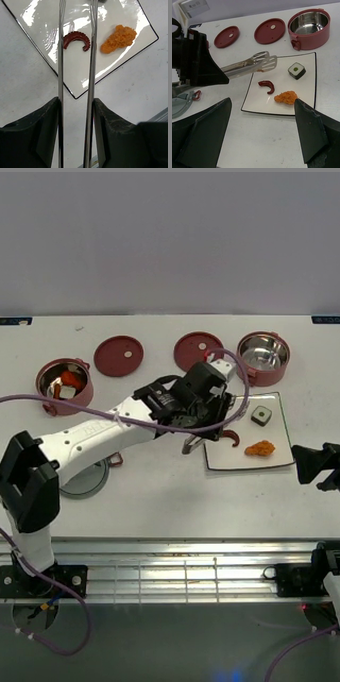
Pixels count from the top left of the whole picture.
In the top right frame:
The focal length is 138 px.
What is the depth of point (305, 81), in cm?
41.5
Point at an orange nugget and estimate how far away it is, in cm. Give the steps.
Location: (285, 97)
Edge pixels: (273, 97), (297, 97)
Span in pixels = 297 − 273 = 24 px
Actual span ≈ 7.0 cm
Depth = focal length × actual span / span in pixels = 138 × 7.0 / 24 = 40.2 cm
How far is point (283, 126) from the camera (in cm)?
37.7
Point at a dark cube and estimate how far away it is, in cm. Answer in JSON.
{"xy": [297, 70], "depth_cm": 42.2}
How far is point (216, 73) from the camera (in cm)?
28.9
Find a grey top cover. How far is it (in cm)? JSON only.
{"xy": [173, 103], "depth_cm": 54.3}
